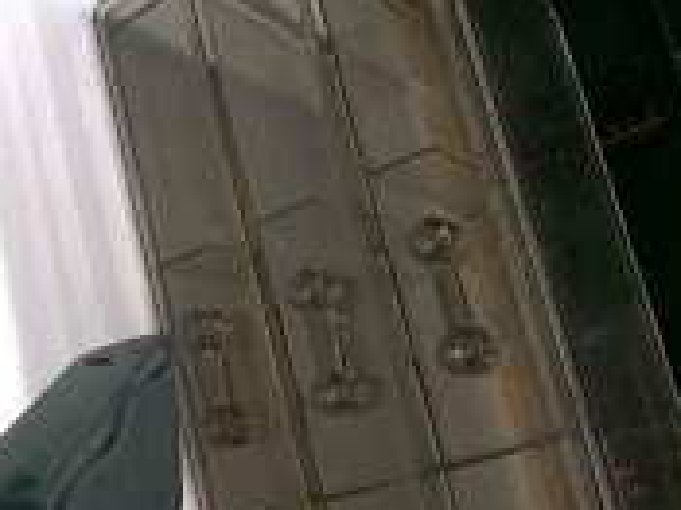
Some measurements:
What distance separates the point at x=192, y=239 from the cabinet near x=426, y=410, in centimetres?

I'd say 8 centimetres.

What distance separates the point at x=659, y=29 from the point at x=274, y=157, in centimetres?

I'd say 129 centimetres.

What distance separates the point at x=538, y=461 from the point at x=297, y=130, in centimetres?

I'd say 10 centimetres.

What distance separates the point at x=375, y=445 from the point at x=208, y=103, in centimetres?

I'd say 10 centimetres.

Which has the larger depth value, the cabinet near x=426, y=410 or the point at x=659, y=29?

The point at x=659, y=29 is farther.

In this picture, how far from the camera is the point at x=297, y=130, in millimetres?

I'd estimate 216 millimetres.

